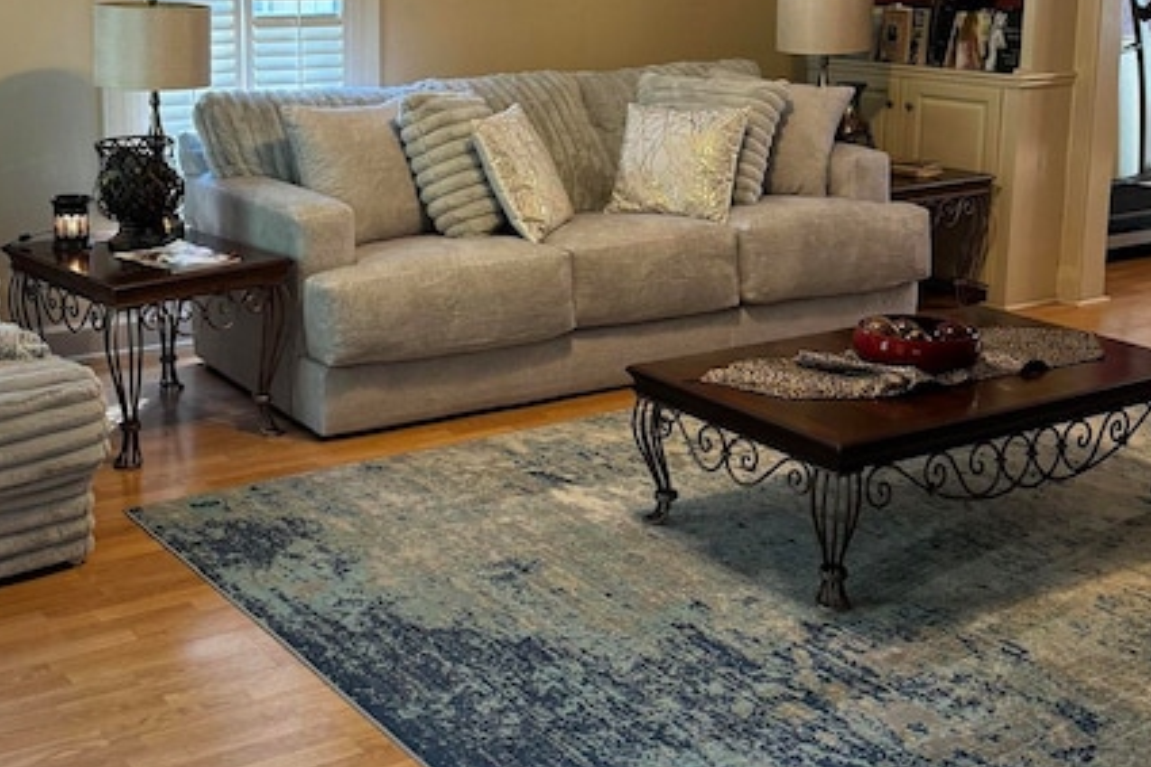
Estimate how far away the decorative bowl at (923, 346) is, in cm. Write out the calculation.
Edges: (851, 339), (980, 350)
Physical size ≈ 30.3 cm
Size in the image = √((980 - 851)² + (350 - 339)²) = 129 px
Focal length ≈ 1560 px
Distance from the camera = focal length × physical size / size in the image = 1560 × 30.3 / 129 = 366.4 cm
